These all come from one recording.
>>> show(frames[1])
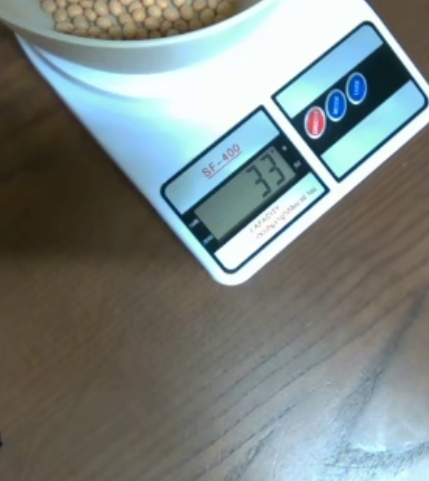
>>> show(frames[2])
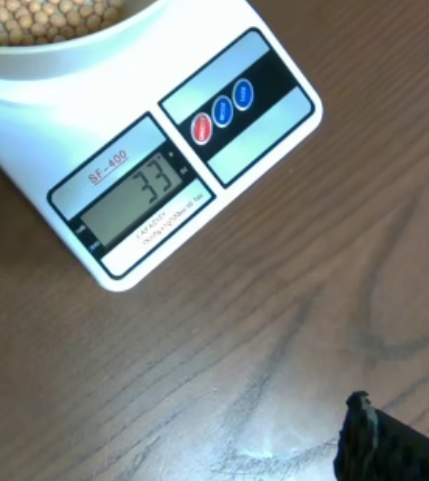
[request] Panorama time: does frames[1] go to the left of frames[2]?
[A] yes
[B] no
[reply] A
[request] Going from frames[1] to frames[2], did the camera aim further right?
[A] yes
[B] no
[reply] A
